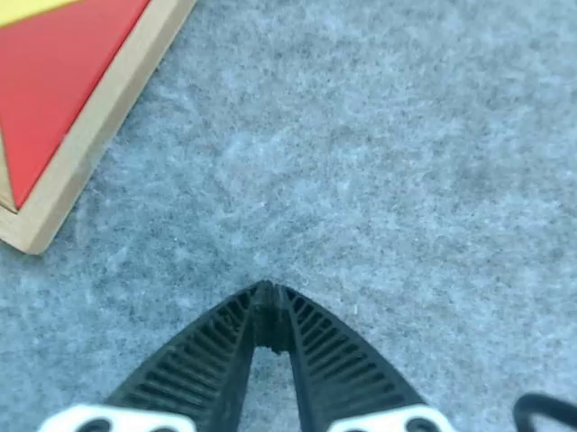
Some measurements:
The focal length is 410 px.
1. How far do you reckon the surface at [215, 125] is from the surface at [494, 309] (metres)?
0.113
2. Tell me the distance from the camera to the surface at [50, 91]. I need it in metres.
0.144
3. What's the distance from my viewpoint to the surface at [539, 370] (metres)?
0.127
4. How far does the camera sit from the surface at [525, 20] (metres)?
0.144
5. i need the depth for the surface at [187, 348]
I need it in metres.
0.096
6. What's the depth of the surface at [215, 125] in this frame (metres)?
0.147
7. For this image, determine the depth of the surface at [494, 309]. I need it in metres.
0.131
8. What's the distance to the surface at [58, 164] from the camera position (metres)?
0.141
